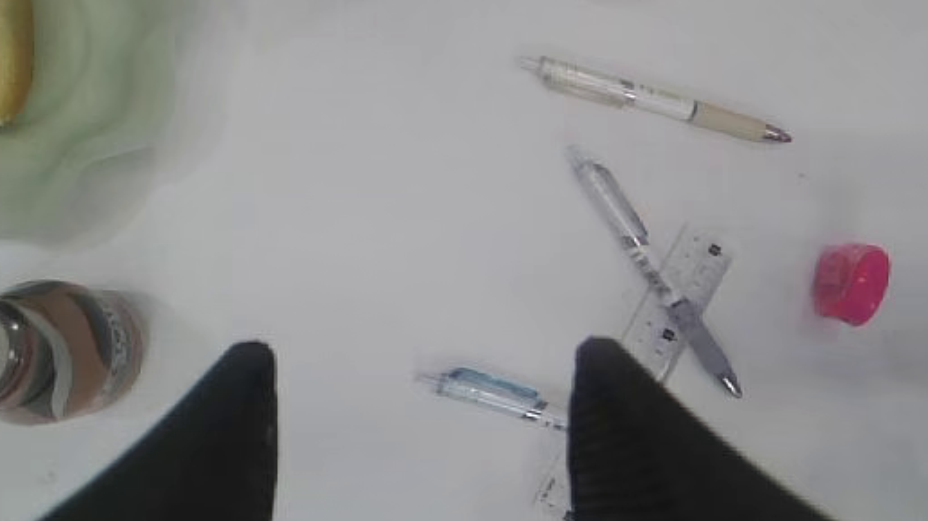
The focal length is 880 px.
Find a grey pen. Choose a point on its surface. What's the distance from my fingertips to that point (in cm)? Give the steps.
Where the fingertips would meet: at (423, 404), depth ≈ 12.0 cm
Grey pen: at (599, 182), depth ≈ 45.2 cm
Ahead = object depth - fingertip depth = 45.2 - 12.0 = 33.2 cm
Right of the fingertips ≈ 9.6 cm
Down from the fingertips ≈ -2.5 cm
Distance = √(ahead² + right² + down²) = √(33.2² + 9.6² + (-2.5)²) = 34.7 cm
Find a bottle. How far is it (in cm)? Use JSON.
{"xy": [47, 352], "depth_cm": 31.5}
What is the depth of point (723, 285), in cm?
45.4
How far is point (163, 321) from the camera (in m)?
0.433
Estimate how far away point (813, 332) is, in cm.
45.3
